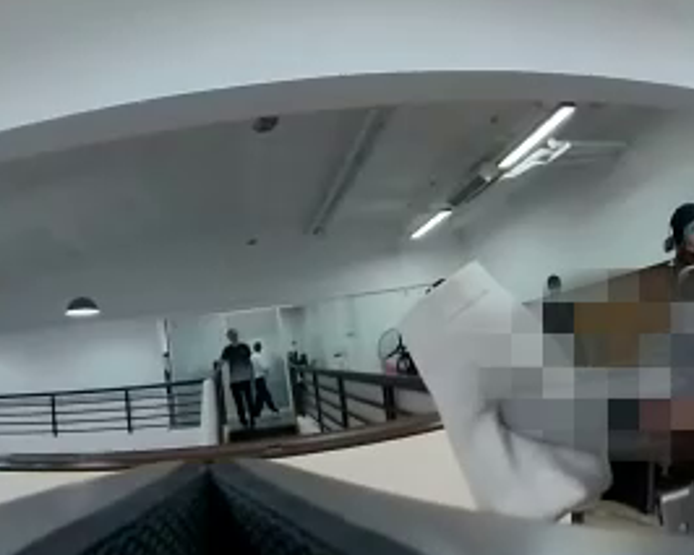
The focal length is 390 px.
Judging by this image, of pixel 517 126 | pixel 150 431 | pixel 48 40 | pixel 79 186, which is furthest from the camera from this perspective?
pixel 150 431

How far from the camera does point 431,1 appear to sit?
1618 millimetres

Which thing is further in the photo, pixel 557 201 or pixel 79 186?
pixel 557 201

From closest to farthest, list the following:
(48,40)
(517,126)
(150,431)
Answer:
1. (48,40)
2. (517,126)
3. (150,431)

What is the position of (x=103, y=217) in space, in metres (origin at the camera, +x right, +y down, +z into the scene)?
(-2.782, -0.718, 3.922)

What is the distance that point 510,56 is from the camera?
1.667 meters

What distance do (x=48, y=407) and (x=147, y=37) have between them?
5906mm

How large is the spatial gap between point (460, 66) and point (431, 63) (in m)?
0.132

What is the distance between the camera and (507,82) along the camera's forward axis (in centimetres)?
169.0

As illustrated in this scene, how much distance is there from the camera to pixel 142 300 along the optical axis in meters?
5.117

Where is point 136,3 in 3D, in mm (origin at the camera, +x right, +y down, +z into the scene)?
(-786, -1154, 1256)

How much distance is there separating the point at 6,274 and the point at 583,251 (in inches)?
326.15

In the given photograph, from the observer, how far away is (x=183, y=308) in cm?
530.1

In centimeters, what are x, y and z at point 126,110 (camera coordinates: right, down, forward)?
(-76.0, -61.9, 119.2)

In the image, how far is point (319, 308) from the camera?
5948 mm

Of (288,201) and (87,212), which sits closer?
(87,212)

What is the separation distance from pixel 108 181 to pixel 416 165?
3.437 meters

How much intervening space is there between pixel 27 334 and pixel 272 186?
4446 mm

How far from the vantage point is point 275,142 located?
144.85 inches

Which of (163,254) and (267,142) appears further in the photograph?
(163,254)

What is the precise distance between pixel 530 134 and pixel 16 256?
6326 mm

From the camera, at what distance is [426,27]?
61.99 inches

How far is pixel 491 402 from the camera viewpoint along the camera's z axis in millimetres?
233
